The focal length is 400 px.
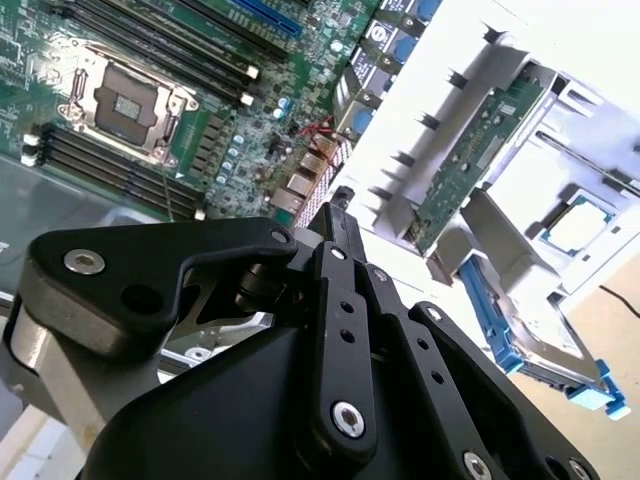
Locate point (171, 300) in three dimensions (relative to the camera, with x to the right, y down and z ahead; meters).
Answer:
(-0.027, 0.011, 0.072)

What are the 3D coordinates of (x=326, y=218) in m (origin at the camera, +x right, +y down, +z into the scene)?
(0.003, -0.008, 0.149)

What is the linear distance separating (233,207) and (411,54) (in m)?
0.241

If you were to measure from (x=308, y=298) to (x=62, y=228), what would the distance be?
0.966 feet

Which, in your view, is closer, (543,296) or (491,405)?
(491,405)

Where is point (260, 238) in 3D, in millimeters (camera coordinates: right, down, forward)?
(-16, 0, 106)

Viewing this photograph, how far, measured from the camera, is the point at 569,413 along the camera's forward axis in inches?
72.51

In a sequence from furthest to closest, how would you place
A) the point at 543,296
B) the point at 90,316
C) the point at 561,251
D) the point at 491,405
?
the point at 561,251 > the point at 543,296 > the point at 491,405 > the point at 90,316

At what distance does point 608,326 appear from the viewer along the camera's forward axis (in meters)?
1.589

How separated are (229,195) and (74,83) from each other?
14.9 centimetres

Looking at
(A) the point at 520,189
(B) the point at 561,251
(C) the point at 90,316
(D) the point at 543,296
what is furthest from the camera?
(B) the point at 561,251

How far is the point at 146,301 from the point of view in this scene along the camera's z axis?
7.2 centimetres

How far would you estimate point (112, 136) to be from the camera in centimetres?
33.3

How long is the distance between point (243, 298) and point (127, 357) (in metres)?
0.042

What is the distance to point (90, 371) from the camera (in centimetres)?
6.4

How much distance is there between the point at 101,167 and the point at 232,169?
4.58 inches

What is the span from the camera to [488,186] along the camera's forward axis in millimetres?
297

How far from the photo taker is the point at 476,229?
0.346m

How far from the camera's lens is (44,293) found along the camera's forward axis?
6.4 cm

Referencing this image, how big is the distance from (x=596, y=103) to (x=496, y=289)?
6.67 inches

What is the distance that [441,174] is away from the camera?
0.344 m

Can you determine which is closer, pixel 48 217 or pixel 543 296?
pixel 543 296
